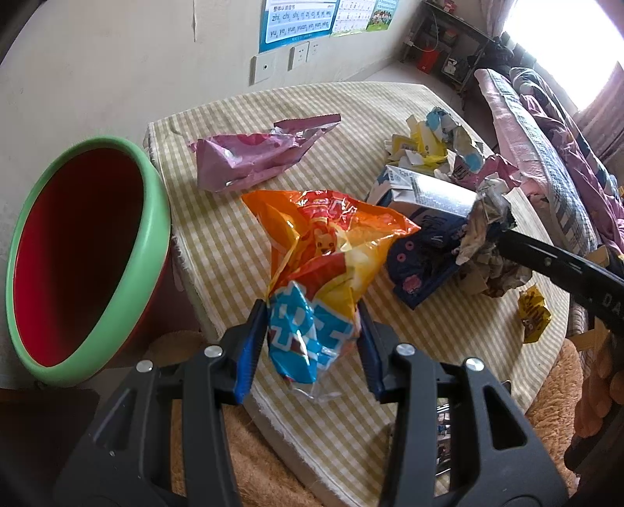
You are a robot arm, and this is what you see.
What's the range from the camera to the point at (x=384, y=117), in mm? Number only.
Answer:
298
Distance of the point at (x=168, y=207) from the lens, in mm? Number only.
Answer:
172
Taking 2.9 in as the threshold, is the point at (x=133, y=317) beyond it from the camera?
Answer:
Yes.
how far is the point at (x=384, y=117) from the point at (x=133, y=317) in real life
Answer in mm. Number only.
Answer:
365
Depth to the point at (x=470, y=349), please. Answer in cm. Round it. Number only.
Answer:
18
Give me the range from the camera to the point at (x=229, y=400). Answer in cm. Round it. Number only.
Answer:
6
